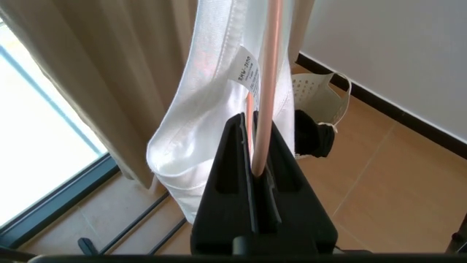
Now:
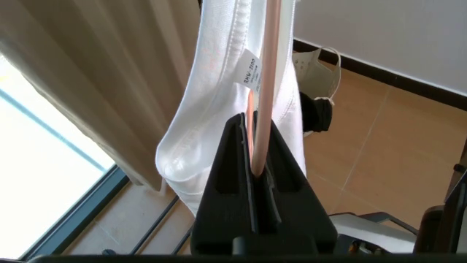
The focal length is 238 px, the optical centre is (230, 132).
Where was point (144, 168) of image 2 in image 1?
[136, 163]
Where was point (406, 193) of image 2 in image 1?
[394, 234]
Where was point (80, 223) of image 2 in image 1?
[62, 207]
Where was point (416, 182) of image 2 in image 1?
[406, 223]
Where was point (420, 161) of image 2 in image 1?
[413, 203]
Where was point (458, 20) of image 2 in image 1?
out of view
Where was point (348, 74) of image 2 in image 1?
[356, 102]
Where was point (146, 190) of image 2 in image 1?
[135, 185]
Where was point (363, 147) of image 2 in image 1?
[359, 179]
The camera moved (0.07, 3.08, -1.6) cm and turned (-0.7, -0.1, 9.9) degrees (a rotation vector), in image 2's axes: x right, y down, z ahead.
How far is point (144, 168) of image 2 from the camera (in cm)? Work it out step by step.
Match in image 1: (136, 163)
Lens distortion: small
Without the rotation = (136, 163) rotated by (0.7, 0.1, -9.9) degrees = (143, 176)
Disparity in y = 176 - 168 = 8 px, too small to triangulate
Depth by eye ~ 108.1 cm
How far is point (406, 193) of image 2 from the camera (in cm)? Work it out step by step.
Match in image 1: (394, 234)
Lens distortion: small
Without the rotation = (394, 234) rotated by (0.7, 0.1, -9.9) degrees = (409, 201)
Disparity in y = 201 - 193 = 8 px, too small to triangulate
Depth by eye ~ 117.5 cm
